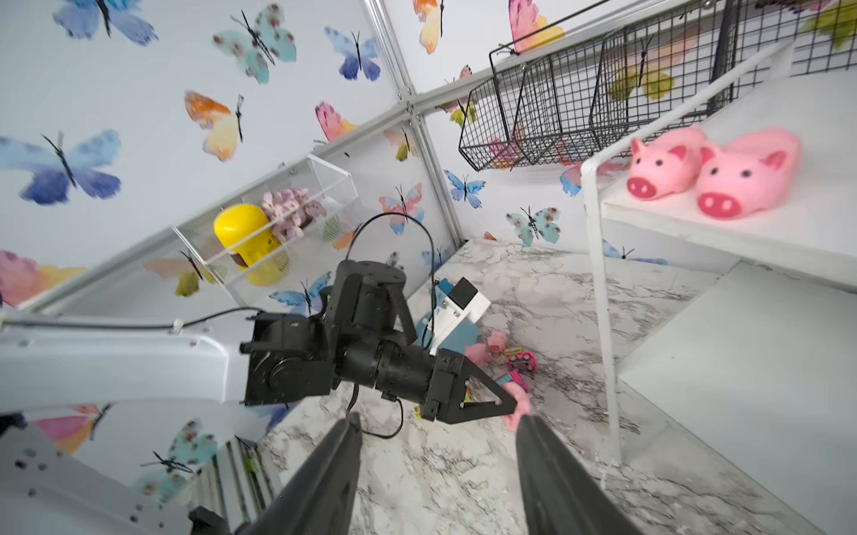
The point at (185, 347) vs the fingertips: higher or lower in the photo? higher
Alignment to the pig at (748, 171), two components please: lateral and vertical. 139 mm right, then 64 mm up
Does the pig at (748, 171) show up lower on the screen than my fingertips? no
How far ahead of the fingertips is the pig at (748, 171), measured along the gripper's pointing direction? 74 mm
